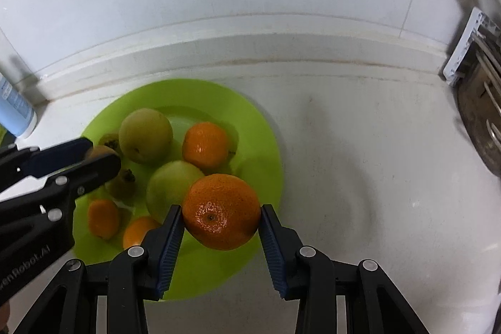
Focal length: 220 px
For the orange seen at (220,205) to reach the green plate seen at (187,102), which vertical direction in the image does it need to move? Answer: up
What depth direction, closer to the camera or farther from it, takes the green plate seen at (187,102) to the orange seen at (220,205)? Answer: closer
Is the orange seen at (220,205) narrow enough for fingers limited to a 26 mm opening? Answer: no
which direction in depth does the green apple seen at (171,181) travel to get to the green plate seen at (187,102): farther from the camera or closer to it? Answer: farther
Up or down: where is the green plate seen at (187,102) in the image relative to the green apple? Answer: up
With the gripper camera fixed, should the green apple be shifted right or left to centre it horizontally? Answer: right
